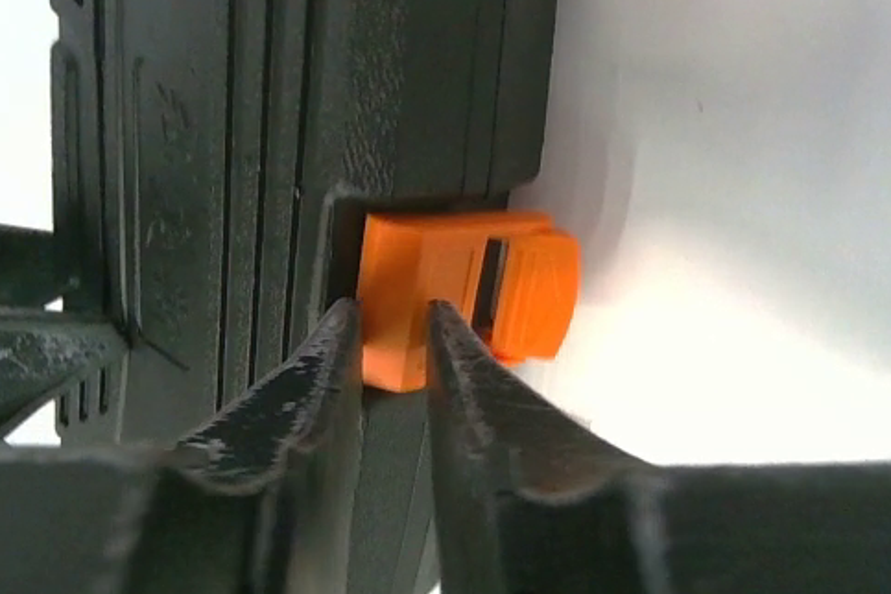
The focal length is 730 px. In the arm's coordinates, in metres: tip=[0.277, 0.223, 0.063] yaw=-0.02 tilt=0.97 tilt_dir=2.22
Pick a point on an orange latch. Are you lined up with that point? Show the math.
Orange latch: pixel (506, 268)
Spot straight below the gripper: (388, 306)
Offset right in the picture: about 0.012 m
Offset up in the picture: about 0.005 m
Picture right, in the arm's axes = (cos(yaw), sin(yaw)) = (cos(-0.02), sin(-0.02)) = (1.000, -0.020)
Picture up, in the arm's axes = (-sin(yaw), cos(yaw)) = (0.020, 1.000)
Move = offset right * picture right + offset up * picture up = 0.012 * (1.000, -0.020) + 0.005 * (0.020, 1.000) = (0.012, 0.005) m
New position = tip + move = (0.277, 0.223) + (0.012, 0.005) = (0.289, 0.228) m
Distance to move = sqrt(0.012^2 + 0.005^2) = 0.013 m
Lined up (within 0.02 m)? 0.013 < 0.02, so yes
